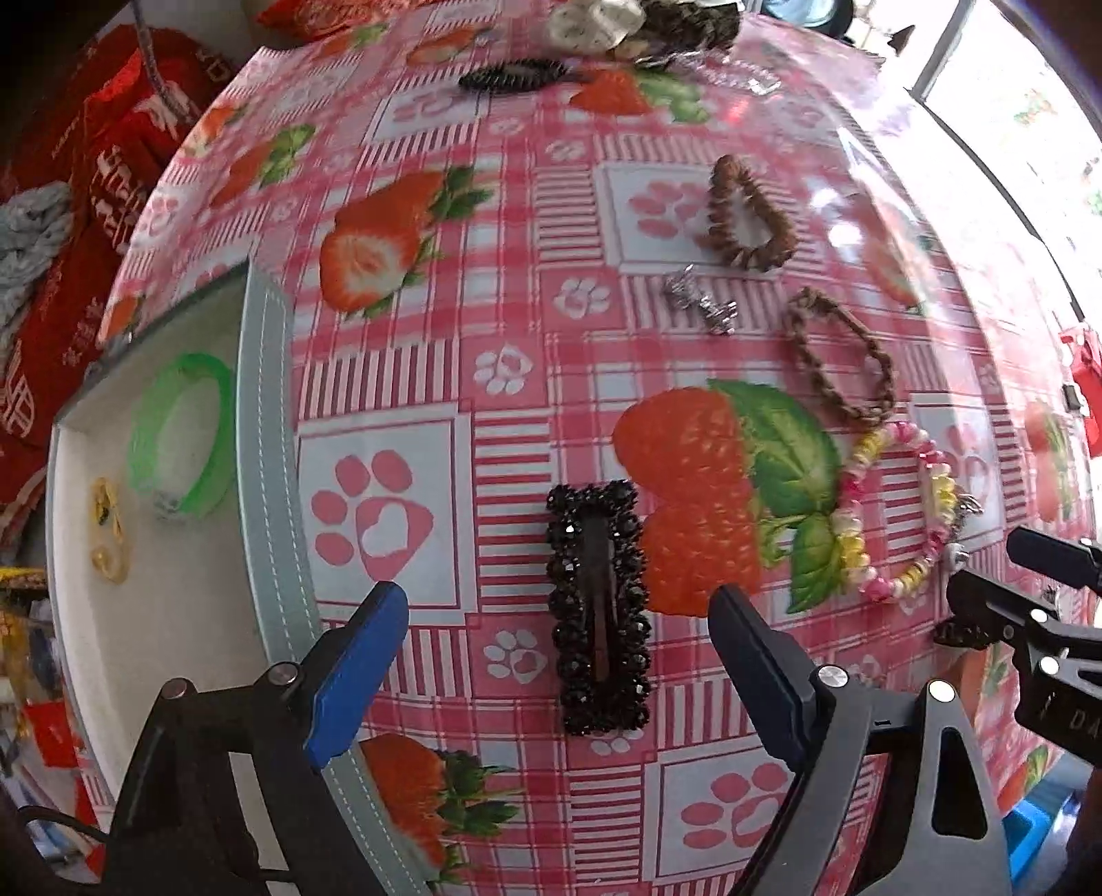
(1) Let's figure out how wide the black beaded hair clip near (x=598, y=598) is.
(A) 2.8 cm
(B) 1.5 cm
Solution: A
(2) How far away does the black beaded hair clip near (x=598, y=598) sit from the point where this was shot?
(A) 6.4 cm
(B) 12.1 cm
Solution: B
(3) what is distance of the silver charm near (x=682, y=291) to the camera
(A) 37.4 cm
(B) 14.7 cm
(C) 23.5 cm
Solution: B
